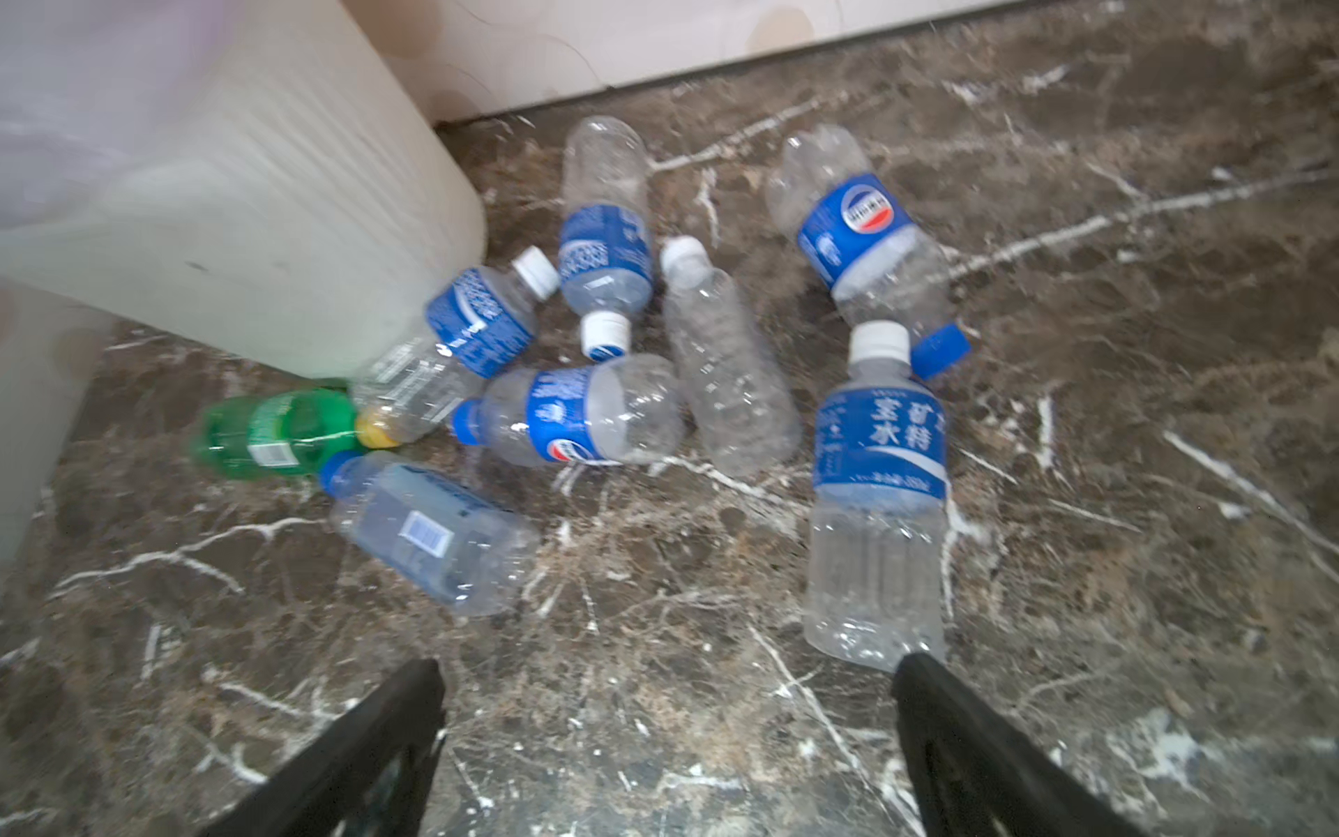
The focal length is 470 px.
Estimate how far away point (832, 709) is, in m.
0.249
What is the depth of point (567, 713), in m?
0.282
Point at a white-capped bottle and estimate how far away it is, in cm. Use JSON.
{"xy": [736, 390], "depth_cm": 25.8}
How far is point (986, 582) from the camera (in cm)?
24.8
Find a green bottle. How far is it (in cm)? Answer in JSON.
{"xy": [258, 437], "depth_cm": 33.2}
